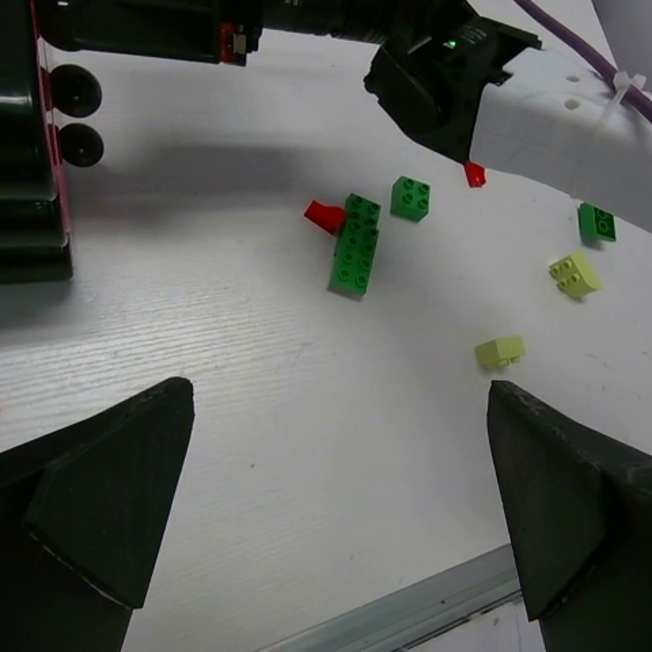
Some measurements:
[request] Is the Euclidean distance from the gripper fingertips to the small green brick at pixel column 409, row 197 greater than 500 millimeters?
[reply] nope
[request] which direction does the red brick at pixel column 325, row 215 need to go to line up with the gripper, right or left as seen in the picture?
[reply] right
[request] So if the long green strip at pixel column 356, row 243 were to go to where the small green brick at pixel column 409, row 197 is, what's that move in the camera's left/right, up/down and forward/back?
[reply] right by 50 millimeters, up by 50 millimeters, forward by 37 millimeters
